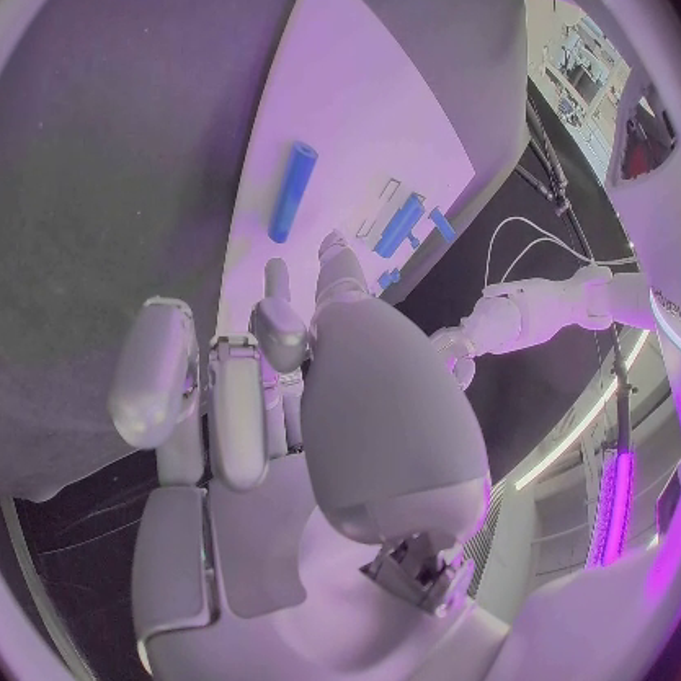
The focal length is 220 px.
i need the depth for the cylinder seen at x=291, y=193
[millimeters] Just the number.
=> 105
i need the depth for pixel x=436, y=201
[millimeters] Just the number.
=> 283
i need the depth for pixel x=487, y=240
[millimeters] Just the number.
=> 668
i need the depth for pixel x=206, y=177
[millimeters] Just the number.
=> 82
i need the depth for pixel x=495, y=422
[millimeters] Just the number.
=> 928
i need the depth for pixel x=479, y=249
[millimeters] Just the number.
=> 697
